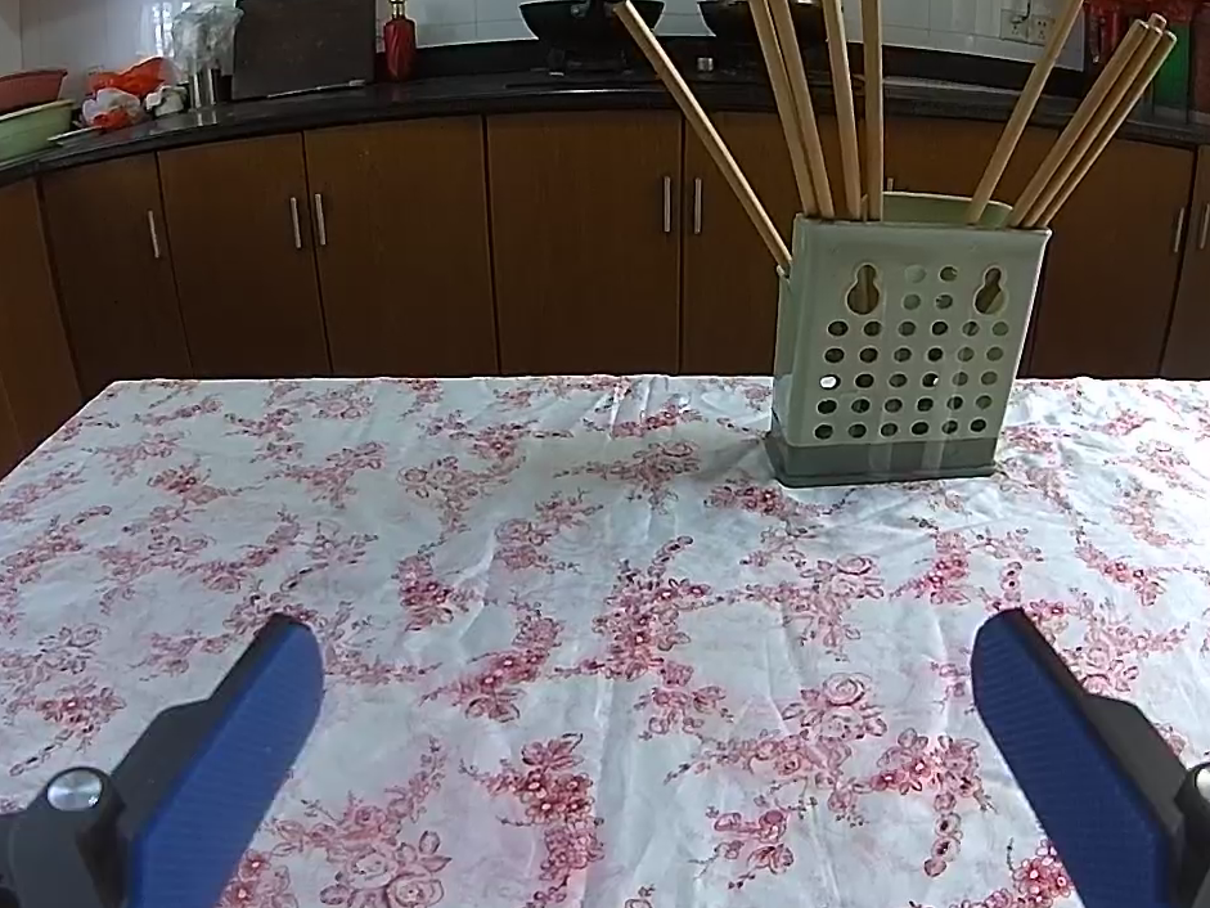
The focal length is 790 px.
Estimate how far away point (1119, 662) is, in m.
0.279
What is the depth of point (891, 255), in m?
0.357
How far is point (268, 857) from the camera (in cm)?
20.2
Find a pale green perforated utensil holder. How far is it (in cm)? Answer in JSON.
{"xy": [900, 317], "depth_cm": 37.4}
